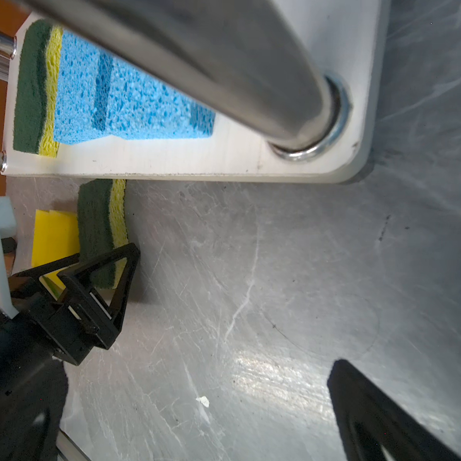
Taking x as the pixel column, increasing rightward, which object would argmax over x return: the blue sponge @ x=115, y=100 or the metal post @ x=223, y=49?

the metal post

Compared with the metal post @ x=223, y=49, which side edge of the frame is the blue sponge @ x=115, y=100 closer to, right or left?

left

